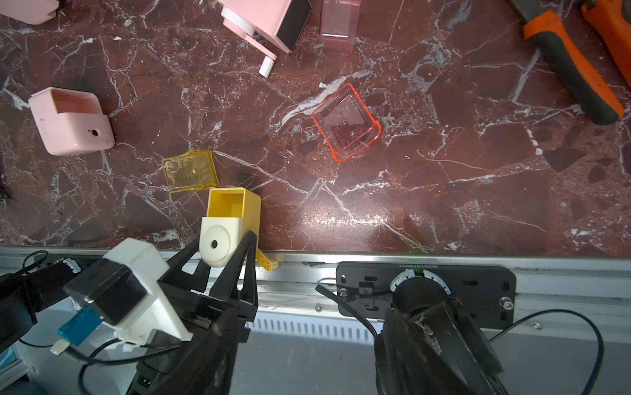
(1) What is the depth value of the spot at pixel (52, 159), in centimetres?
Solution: Estimated at 39.0 cm.
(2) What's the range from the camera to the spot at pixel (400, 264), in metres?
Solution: 0.281 m, roughly.
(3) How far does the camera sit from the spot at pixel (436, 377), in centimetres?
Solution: Depth: 6.1 cm.
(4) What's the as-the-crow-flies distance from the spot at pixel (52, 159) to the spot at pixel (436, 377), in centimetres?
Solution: The distance is about 59.8 cm.
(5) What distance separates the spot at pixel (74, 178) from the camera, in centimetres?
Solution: The camera is 38.7 cm from the spot at pixel (74, 178).
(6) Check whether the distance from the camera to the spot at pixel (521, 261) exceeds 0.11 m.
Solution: Yes
